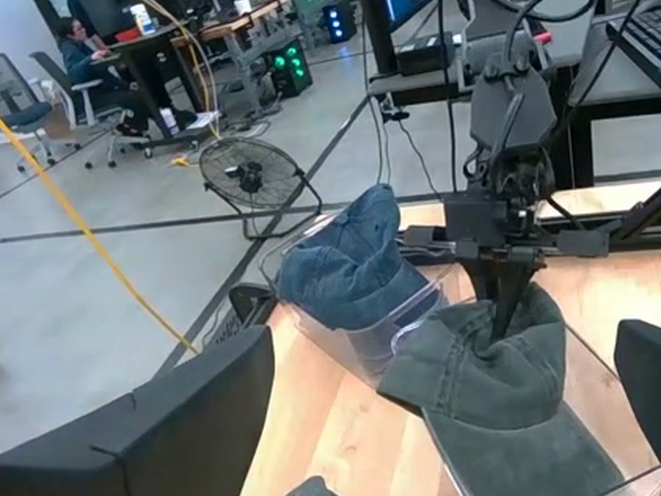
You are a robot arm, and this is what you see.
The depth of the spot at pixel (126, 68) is 14.9 feet.
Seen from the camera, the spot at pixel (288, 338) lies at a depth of 2.4 feet.
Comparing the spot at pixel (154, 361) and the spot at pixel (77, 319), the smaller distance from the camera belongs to the spot at pixel (154, 361).
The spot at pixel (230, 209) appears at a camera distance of 11.2 feet.
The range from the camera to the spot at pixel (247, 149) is 9.1 feet.
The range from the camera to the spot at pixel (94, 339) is 8.5 feet.
